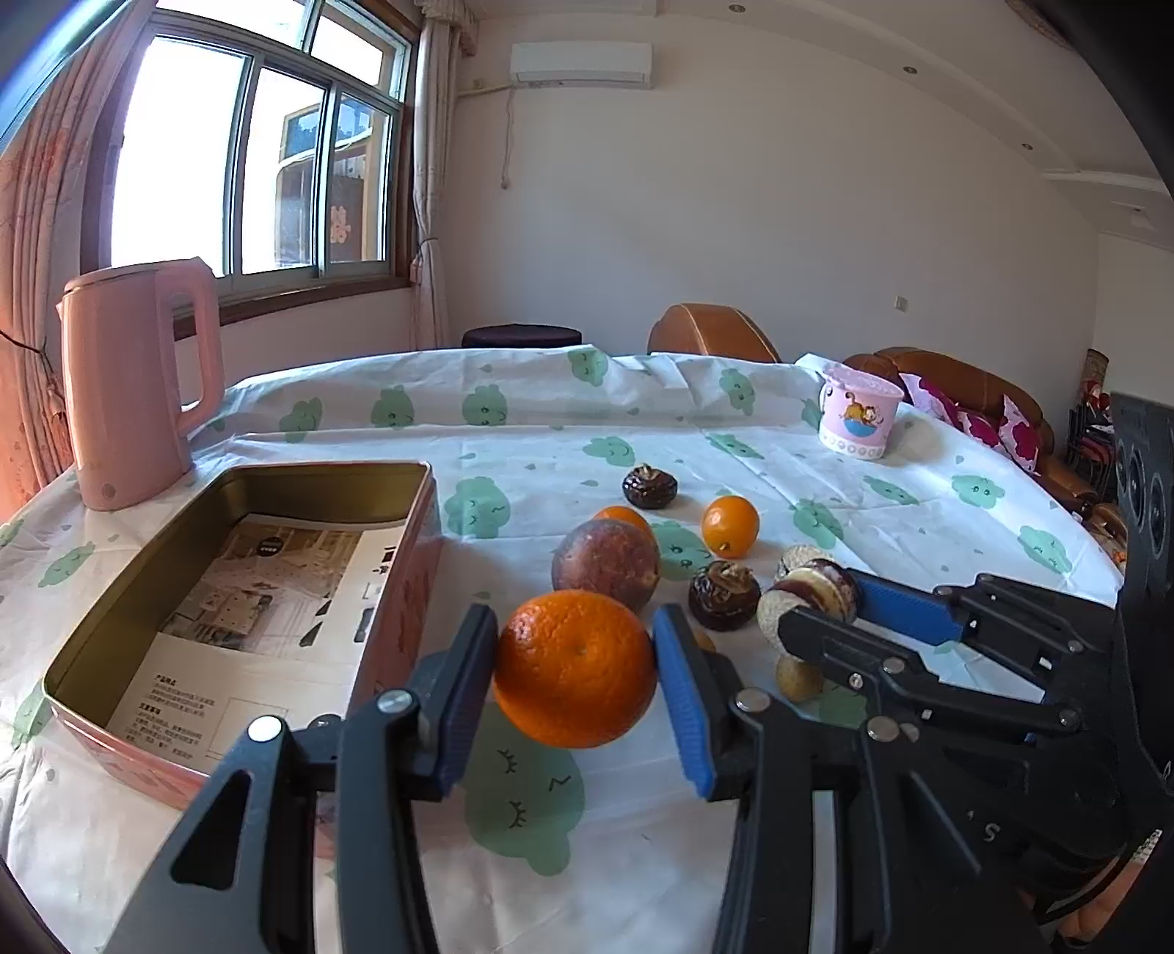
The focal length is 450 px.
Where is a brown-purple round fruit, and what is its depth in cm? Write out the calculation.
Location: (609, 558)
Edges: (559, 546), (659, 575)
Size in pixels = √((659 - 559)² + (575 - 546)²) = 104 px
True size ≈ 4.5 cm
Distance = focal length · true size / size in pixels = 450 · 4.5 / 104 = 19.5 cm
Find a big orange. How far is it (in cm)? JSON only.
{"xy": [577, 667], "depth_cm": 10.4}
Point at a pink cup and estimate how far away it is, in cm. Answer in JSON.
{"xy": [858, 402], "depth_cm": 40.1}
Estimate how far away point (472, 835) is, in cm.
11.1
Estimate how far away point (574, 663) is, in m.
0.10
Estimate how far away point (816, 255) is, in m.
2.07
